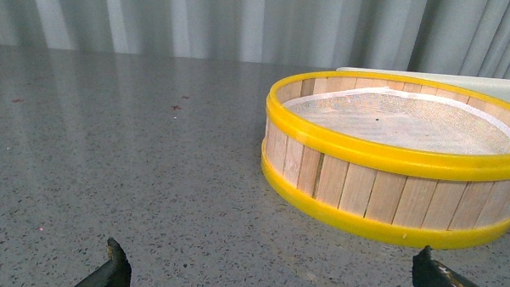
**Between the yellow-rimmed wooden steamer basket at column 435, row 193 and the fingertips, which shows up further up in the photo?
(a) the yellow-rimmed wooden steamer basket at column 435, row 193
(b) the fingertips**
a

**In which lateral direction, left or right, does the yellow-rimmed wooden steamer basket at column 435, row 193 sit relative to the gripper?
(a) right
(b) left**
a

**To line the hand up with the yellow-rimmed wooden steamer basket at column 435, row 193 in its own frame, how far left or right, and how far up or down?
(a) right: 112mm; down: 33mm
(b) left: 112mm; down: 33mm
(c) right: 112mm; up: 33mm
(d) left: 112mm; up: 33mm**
a

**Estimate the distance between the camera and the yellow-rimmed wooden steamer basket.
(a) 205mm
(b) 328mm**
a

